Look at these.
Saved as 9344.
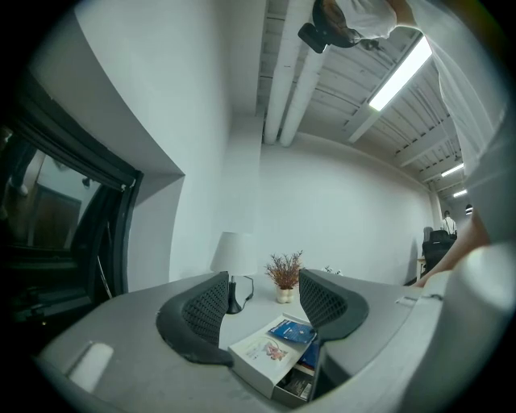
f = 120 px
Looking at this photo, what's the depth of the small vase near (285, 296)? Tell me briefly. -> 53.3 cm or so.
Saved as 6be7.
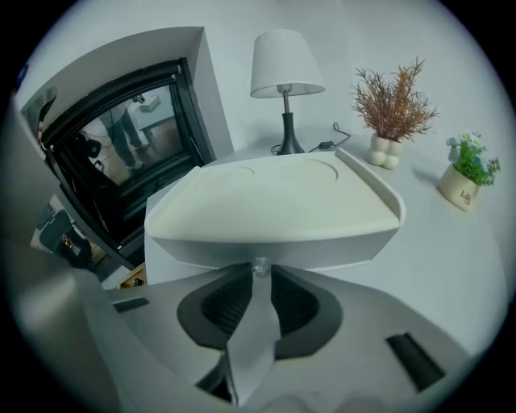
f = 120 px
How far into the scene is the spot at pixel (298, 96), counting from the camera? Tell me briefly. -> Around 63.3 cm.
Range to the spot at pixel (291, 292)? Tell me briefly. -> Close to 7.1 cm.
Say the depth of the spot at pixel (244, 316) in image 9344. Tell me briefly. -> Close to 40.4 cm.
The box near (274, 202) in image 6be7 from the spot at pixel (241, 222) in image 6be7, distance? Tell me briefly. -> The distance is about 3.2 cm.
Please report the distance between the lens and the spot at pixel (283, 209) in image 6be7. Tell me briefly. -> I'd estimate 9.5 cm.
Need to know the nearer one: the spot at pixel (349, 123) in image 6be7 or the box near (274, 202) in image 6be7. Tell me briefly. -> Going with the box near (274, 202) in image 6be7.
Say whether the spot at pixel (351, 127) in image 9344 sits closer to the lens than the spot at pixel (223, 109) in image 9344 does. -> no
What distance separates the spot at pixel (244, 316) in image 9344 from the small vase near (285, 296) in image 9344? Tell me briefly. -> That's roughly 23.2 cm.
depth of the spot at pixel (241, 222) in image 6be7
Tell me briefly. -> 9.2 cm.
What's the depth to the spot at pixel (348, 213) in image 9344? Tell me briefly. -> The camera is 137.3 cm from the spot at pixel (348, 213) in image 9344.
